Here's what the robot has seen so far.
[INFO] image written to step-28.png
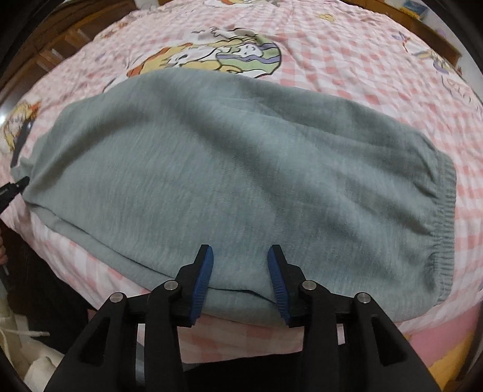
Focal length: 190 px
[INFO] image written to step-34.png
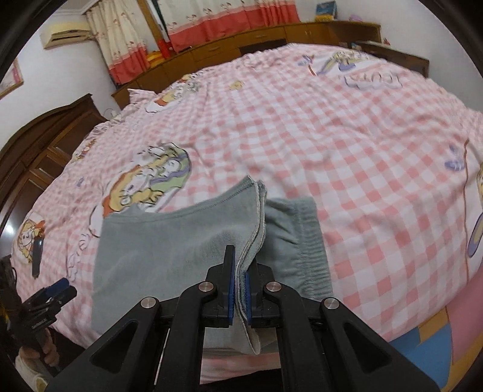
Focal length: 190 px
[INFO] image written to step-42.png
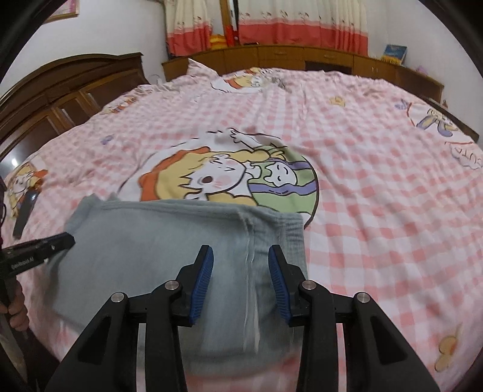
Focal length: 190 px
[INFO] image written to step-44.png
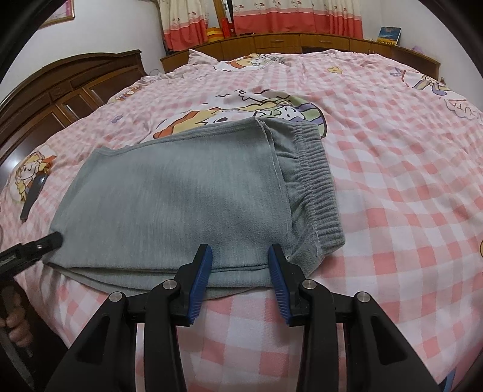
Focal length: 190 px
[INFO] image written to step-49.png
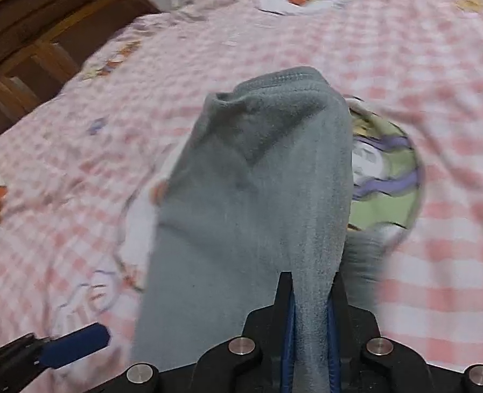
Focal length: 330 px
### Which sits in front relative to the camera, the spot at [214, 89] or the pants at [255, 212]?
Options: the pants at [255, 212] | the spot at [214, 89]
the pants at [255, 212]

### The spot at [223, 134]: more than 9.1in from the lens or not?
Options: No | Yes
No

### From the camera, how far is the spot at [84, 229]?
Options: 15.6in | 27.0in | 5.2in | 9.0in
15.6in

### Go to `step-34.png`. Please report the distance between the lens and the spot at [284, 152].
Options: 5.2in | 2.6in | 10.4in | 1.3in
10.4in

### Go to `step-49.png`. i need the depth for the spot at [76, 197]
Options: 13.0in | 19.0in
19.0in

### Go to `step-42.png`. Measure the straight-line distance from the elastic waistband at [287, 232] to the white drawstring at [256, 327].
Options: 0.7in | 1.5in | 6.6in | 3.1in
3.1in

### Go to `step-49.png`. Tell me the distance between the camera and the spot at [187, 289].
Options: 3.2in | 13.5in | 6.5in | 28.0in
6.5in

